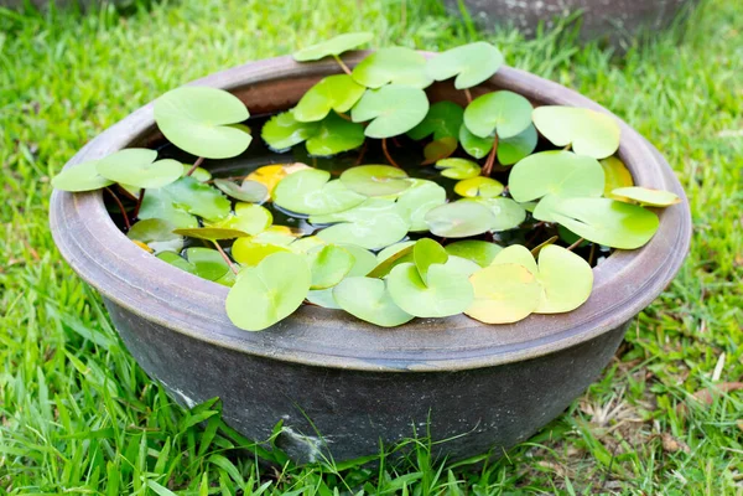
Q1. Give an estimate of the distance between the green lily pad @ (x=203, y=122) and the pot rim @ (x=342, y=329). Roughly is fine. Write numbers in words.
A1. Thirty-seven centimetres.

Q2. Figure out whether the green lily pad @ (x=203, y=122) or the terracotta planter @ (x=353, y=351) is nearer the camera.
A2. The terracotta planter.

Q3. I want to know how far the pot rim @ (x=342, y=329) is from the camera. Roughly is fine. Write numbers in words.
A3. Ninety-seven centimetres.

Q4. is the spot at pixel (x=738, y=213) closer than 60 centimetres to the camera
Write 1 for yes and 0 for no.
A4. 0

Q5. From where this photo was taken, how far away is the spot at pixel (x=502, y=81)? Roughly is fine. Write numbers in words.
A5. One hundred thirty-three centimetres.

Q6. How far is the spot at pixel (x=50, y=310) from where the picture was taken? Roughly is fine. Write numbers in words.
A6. One hundred thirty centimetres.

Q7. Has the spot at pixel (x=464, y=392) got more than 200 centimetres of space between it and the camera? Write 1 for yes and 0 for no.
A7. 0

